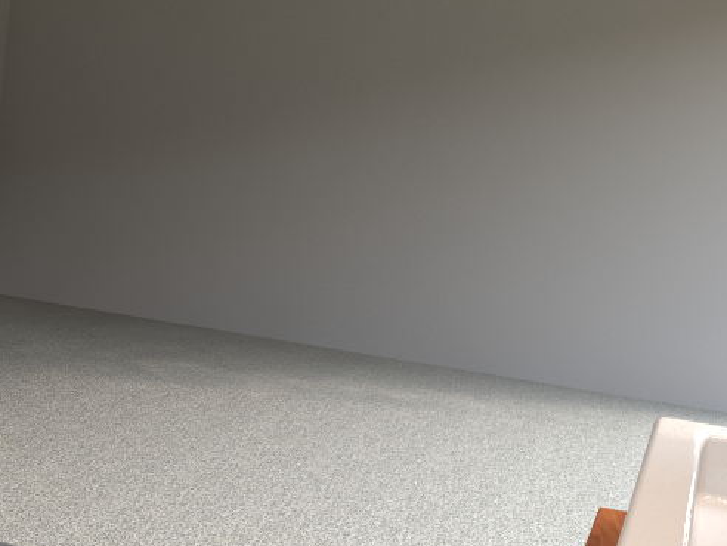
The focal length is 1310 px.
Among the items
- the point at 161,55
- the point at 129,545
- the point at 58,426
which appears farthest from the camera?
the point at 161,55

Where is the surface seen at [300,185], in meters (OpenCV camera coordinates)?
(-0.34, -0.47, 7.05)

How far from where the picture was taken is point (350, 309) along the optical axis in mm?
7028

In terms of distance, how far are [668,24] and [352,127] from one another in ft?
5.59

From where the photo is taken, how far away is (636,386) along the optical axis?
21.8 ft

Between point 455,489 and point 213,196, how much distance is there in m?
3.09

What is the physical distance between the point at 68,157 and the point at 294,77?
143cm

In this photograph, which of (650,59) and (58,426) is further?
(650,59)

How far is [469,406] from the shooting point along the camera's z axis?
5.98m

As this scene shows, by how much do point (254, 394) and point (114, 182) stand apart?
84.9 inches

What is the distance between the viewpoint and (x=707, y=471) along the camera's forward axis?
173 centimetres

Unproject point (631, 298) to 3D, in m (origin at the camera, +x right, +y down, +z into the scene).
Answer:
(1.34, 0.12, 6.63)

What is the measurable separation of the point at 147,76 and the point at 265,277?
1311mm

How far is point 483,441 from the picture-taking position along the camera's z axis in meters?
5.32

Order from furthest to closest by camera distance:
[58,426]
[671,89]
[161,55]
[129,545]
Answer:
1. [161,55]
2. [671,89]
3. [58,426]
4. [129,545]

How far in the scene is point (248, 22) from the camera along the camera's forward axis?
7058 mm

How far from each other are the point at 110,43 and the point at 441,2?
1908mm

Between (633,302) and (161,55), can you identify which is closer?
(633,302)

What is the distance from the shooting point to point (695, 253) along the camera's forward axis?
6527 mm

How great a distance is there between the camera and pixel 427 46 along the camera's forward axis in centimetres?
680

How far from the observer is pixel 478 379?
262 inches

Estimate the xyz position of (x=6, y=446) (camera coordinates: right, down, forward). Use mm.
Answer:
(-1204, 582, 4432)
